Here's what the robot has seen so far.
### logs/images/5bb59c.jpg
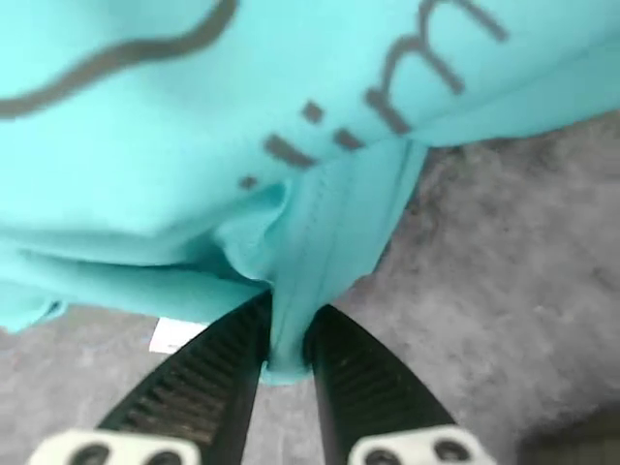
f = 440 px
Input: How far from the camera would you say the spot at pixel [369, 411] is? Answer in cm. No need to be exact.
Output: 9
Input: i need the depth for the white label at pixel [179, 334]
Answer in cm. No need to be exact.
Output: 13
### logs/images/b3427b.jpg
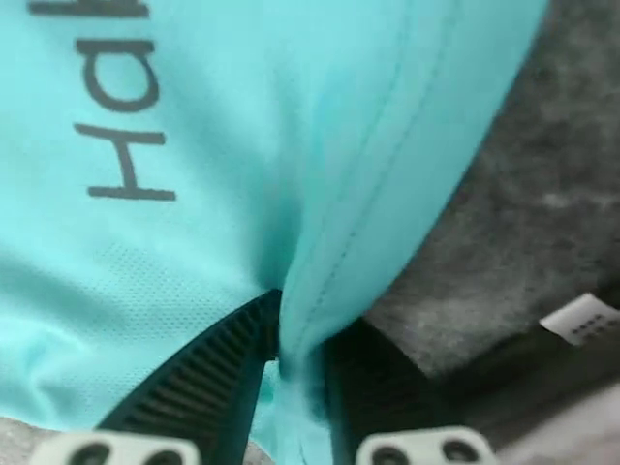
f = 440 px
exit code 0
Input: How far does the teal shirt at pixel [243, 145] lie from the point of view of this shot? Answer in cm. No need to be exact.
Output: 9
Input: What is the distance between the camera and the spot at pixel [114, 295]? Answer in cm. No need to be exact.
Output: 12
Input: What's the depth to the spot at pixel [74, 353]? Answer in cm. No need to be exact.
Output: 13
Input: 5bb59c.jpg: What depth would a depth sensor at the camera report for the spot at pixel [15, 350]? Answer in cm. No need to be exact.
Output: 14
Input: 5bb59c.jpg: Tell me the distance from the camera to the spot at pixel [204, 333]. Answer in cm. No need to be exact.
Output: 11
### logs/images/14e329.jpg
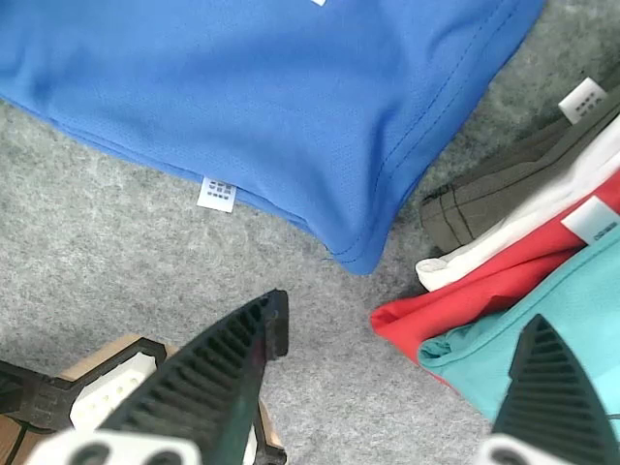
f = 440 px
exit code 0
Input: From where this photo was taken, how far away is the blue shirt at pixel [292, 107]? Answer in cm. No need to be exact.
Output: 18
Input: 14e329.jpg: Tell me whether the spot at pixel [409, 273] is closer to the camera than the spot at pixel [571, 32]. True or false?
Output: False.
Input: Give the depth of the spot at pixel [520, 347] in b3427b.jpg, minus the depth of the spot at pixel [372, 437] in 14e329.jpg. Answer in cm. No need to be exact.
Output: -16
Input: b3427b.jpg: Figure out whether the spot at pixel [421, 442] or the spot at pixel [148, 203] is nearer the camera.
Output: spot at pixel [421, 442]
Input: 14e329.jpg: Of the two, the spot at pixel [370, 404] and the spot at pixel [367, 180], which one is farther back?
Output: spot at pixel [370, 404]
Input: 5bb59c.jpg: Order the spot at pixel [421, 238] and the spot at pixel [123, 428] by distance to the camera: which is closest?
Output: spot at pixel [123, 428]
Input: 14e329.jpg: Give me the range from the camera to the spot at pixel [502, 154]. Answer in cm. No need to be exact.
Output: 19
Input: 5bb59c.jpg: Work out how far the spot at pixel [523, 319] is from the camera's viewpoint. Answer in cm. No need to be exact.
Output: 13
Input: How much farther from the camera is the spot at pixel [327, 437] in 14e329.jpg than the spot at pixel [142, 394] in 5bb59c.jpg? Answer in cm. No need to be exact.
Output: 19
